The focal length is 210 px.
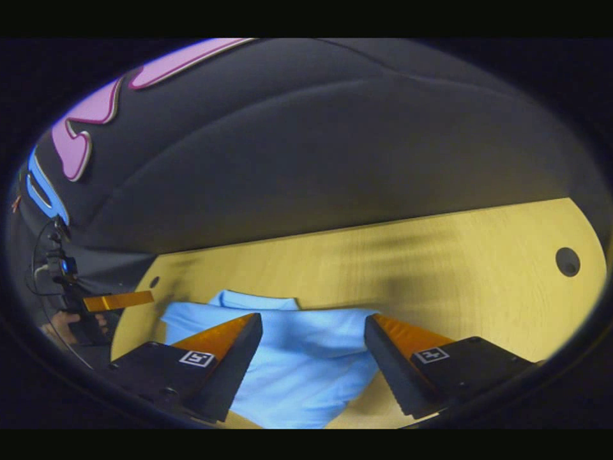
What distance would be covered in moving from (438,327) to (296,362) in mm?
205

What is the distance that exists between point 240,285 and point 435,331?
15.64 inches

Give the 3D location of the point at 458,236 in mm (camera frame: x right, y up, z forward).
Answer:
(288, -11, 309)

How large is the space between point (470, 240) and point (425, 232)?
3.74 inches

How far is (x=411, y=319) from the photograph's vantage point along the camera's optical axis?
23.6cm

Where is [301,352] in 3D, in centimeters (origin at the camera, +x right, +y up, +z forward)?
(-0.8, -19.5, 24.0)

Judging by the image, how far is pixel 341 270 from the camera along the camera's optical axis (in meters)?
0.365

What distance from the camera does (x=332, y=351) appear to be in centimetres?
23.0

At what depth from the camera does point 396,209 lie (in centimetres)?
34.2

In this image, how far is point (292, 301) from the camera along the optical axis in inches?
13.33

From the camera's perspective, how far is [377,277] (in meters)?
0.323

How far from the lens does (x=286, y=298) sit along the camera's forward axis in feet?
1.145

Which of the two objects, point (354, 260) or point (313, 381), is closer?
point (313, 381)

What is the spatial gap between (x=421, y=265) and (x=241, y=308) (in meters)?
0.341

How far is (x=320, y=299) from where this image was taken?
0.333m

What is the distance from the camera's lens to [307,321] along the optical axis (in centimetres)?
27.8

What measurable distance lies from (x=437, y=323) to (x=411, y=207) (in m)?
0.227

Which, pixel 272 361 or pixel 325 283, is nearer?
pixel 272 361

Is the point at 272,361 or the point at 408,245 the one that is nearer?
the point at 272,361

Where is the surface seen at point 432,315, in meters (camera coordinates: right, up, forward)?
(0.178, -0.136, 0.225)

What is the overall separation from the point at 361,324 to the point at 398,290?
89 mm
